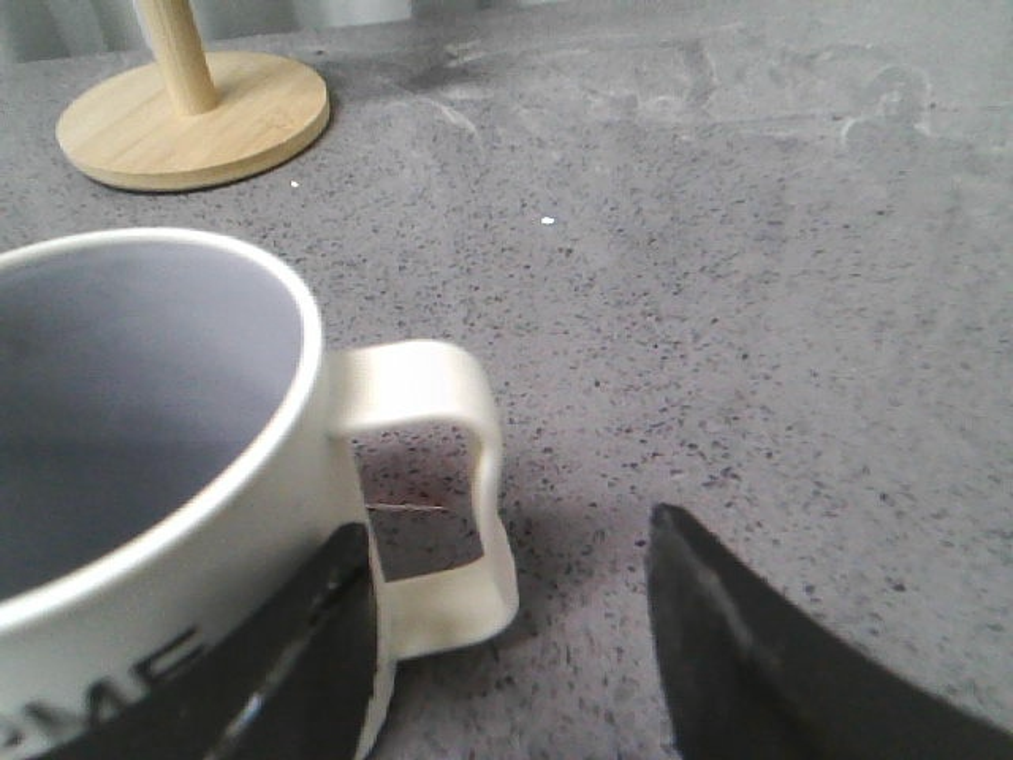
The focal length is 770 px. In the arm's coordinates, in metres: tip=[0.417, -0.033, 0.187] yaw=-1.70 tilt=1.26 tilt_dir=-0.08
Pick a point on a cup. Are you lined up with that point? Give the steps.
Cup: at (192, 570)
Where the gripper would land if it went straight down: (556, 732)
Error right in the picture ≈ -0.032 m
Error up in the picture ≈ -0.018 m, ignoring height (the point only appears above the landing spot because of the viewpoint)
Picture right, in the arm's axes = (cos(yaw), sin(yaw)) = (cos(-1.70), sin(-1.70)) = (-0.129, -0.992)
Picture up, in the arm's axes = (-sin(yaw), cos(yaw)) = (0.992, -0.129)
Move = error right × picture right + error up × picture up = -0.032 × (-0.129, -0.992) + (-0.018) × (0.992, -0.129) = (-0.014, 0.034) m
New position = tip + move = (0.417, -0.033) + (-0.014, 0.034) = (0.403, 0.001) m
Length of the move = √((-0.014)² + 0.034²) = 0.037 m
Lined up (within 0.02 m)? 0.037 ≥ 0.02, so no
